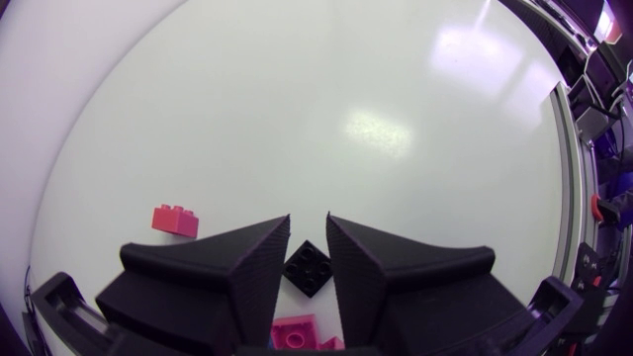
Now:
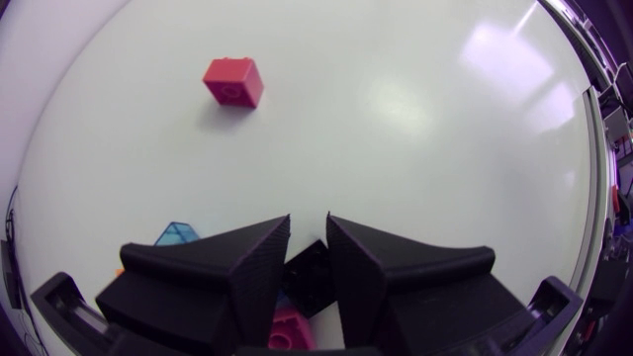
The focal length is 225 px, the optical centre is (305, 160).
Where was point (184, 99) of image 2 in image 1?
[148, 225]
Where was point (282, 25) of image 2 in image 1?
[207, 147]
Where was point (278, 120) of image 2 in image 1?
hidden
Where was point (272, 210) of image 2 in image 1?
hidden
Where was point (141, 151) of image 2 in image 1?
hidden
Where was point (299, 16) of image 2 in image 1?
[220, 133]
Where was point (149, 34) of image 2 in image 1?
[113, 148]
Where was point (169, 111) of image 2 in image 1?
[141, 235]
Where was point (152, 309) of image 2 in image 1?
on the gripper
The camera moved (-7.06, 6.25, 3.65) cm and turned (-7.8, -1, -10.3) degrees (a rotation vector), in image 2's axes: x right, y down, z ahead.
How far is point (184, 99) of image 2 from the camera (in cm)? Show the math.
In image 1: (148, 225)
Lens distortion: too large to triangulate
Depth by eye ≈ 16.1 cm
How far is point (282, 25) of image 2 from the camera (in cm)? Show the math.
In image 1: (207, 147)
Lens distortion: too large to triangulate
Depth by eye ≈ 17.9 cm
